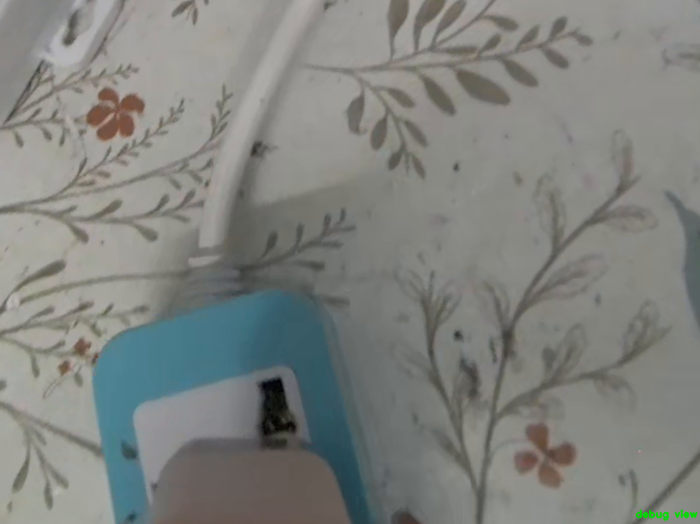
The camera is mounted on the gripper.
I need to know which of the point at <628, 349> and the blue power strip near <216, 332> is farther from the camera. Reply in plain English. the point at <628, 349>
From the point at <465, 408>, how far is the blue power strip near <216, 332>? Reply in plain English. Estimated: 61 millimeters.
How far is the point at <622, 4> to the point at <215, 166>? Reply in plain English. Straight line: 105 millimeters.
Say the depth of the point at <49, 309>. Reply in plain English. That's 179 millimeters.
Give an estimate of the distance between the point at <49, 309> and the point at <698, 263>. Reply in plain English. Roughly 153 millimeters in a straight line.
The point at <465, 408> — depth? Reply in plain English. The depth is 174 millimeters.
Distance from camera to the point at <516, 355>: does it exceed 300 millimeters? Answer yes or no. No.
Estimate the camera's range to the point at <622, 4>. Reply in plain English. 180 millimeters, roughly.
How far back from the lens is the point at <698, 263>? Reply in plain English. It's about 175 millimeters away.
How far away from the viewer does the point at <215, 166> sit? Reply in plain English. It's about 177 millimeters away.
